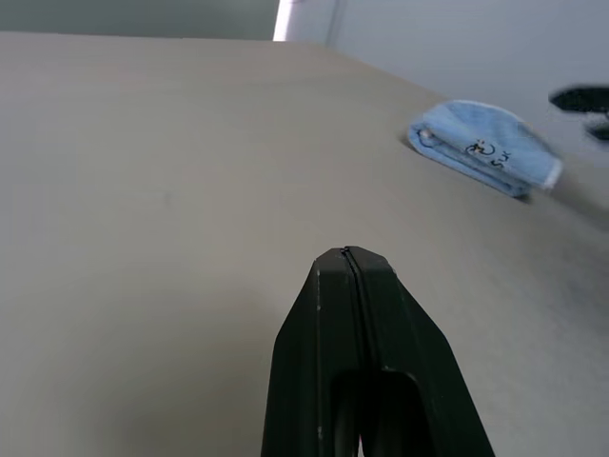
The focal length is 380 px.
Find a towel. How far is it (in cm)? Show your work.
Position in the image: (481, 140)
Edge pixels: (424, 114), (559, 176)
Size in the image = sqrt((559 - 424)^2 + (176 - 114)^2) = 149 px
Physical size ≈ 15.0 cm
Distance = focal length * physical size / size in the image = 380 * 15.0 / 149 = 38.3 cm
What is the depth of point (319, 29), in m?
0.896
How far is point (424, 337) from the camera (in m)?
0.063
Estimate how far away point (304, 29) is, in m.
0.887
